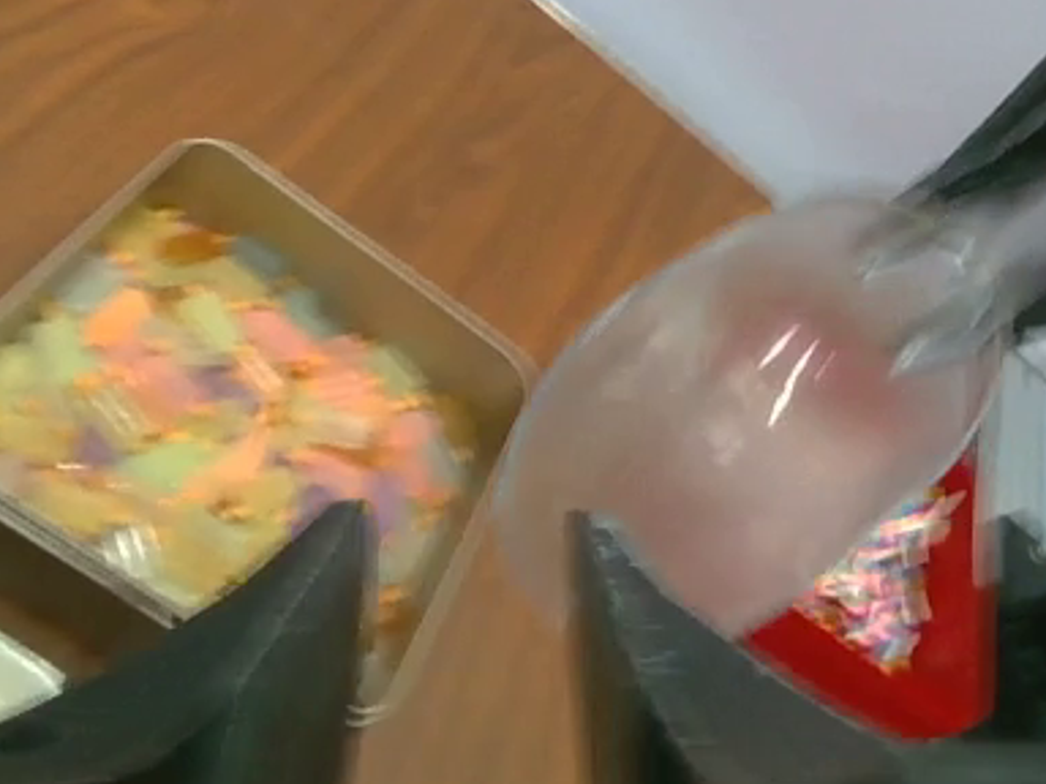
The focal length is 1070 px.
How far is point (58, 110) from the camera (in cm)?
47.7
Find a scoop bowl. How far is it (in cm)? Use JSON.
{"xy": [755, 417], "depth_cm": 19.3}
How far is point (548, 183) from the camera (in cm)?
64.3
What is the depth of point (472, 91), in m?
0.653
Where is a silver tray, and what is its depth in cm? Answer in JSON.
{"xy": [200, 406], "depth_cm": 42.6}
